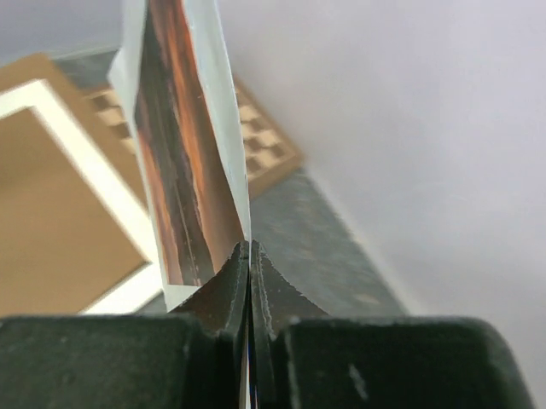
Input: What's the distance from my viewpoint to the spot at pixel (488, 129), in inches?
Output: 16.8in
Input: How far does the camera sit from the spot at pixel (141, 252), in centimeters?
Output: 49.2cm
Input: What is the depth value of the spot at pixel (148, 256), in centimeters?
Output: 49.3cm
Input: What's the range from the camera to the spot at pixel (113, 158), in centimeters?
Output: 53.4cm
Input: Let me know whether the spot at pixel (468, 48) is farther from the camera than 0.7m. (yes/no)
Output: no
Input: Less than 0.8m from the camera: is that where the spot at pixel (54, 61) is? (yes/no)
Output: yes
